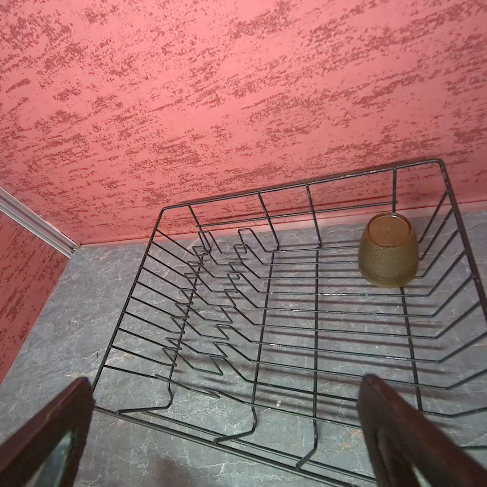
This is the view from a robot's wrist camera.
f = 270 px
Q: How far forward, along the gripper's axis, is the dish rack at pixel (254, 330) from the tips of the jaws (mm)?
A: The dish rack at pixel (254, 330): 271 mm.
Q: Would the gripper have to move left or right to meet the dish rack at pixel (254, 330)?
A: Looks like right.
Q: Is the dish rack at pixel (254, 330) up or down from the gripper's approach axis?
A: Go down.
